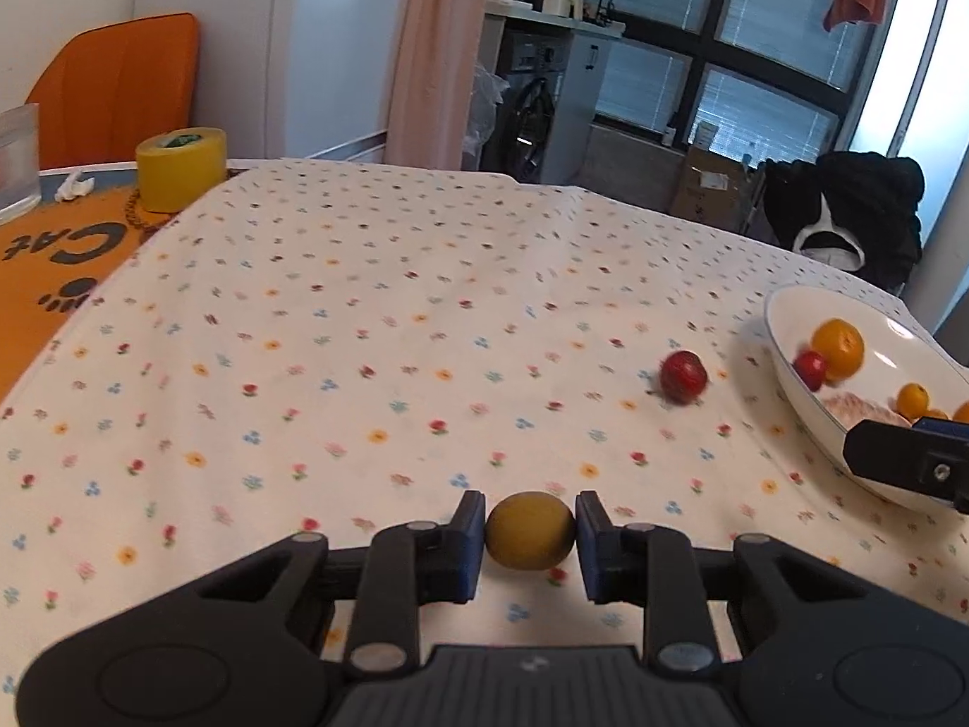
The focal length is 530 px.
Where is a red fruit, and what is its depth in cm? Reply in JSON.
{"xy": [680, 374], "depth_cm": 25.7}
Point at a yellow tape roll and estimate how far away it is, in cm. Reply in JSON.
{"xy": [179, 164], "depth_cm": 31.1}
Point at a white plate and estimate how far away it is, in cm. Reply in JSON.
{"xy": [896, 358], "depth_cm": 33.2}
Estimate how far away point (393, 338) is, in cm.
25.6
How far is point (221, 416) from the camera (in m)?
0.190
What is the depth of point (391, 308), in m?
0.273
